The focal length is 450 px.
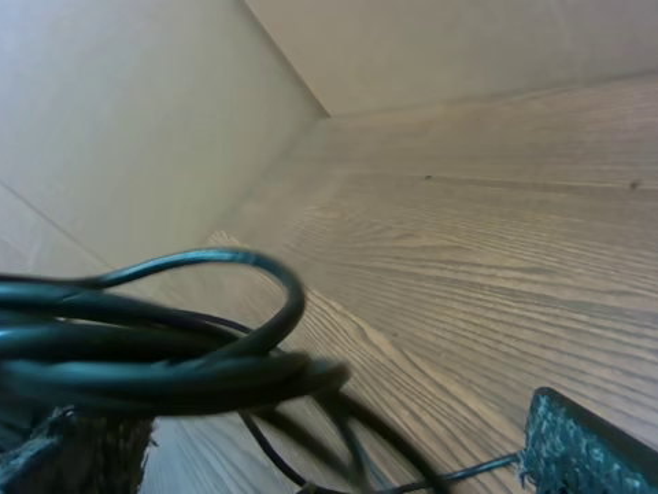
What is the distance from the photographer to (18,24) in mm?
856

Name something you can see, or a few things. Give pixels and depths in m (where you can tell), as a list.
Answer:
- cables (170, 369)
- cardboard wall (115, 124): 0.947 m

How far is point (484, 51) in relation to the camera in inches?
22.89

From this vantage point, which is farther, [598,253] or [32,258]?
[32,258]

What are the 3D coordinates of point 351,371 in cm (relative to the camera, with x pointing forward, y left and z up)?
(43.4, -2.2, -12.1)

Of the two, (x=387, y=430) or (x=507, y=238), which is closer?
(x=387, y=430)

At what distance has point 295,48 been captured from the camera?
963 mm

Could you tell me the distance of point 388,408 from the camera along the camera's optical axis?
1.226ft

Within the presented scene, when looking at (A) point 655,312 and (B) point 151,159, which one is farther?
(B) point 151,159

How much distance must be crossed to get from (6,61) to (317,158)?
61.6 cm

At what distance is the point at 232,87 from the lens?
103.2 cm

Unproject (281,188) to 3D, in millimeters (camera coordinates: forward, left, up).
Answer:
(951, 100, 124)

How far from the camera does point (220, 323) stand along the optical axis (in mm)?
704

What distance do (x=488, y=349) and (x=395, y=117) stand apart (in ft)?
1.831

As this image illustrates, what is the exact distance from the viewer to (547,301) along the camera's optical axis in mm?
341

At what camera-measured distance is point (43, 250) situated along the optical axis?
92.8 cm

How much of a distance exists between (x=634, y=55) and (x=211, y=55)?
835 mm

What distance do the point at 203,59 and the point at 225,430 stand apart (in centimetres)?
81.1
